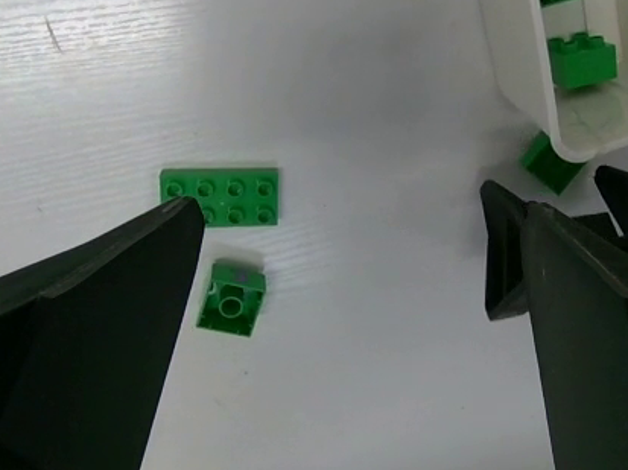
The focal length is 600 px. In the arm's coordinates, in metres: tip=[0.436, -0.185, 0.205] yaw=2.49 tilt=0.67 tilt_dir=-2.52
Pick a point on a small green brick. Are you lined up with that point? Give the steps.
Small green brick: at (239, 198)
Spot straight below the gripper: (290, 95)
Error right in the image: about -0.030 m
Error up in the image: about -0.055 m
Image right, in the arm's axes = (cos(yaw), sin(yaw)) = (cos(2.49), sin(2.49)) = (-0.795, 0.606)
Image up, in the arm's axes = (-sin(yaw), cos(yaw)) = (-0.606, -0.795)
Move = error right * image right + error up * image up = -0.030 * (-0.795, 0.606) + (-0.055) * (-0.606, -0.795) = (0.057, 0.026) m
New position = tip + move = (0.436, -0.185) + (0.057, 0.026) = (0.493, -0.159) m
Distance to move = sqrt(0.057^2 + 0.026^2) = 0.063 m
Lined up (within 0.02 m)? 0.063 >= 0.02, so no
